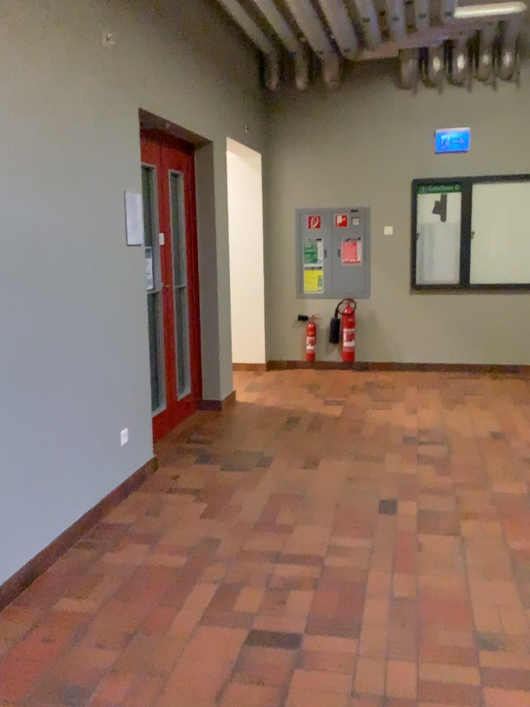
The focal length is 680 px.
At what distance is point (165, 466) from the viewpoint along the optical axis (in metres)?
4.40

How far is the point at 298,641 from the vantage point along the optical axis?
8.14 feet

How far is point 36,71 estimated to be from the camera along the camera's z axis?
9.42 ft

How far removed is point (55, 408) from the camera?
3140mm

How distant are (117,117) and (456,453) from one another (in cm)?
295

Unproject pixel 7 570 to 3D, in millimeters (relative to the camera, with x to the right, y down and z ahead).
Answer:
(-1022, 858, 2781)

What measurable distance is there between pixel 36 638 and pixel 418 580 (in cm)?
151

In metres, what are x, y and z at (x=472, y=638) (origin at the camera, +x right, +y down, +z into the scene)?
(0.74, 1.01, 2.47)

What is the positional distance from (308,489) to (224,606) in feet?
4.31

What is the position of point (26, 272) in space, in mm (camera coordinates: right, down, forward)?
(-990, -337, 2851)

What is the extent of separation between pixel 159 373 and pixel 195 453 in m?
0.60

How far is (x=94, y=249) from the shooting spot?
3463 millimetres

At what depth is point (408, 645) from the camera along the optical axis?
2.44 metres

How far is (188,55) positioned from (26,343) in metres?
2.80

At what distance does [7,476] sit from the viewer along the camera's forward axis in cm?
278

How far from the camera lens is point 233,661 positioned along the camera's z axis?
7.82 ft

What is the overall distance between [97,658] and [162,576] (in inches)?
22.6

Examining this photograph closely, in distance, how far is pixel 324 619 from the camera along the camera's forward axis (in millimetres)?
2617
